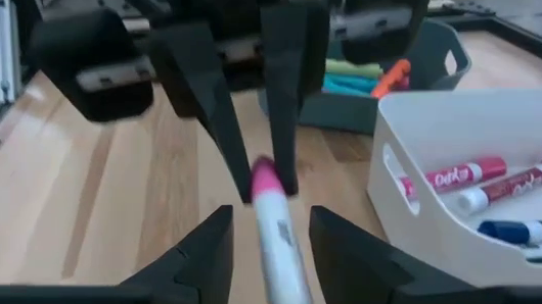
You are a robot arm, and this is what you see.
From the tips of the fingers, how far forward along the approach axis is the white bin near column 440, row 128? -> around 0.166 m
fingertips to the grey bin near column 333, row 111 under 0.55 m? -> yes
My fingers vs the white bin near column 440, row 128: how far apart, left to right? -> 0.152 m right
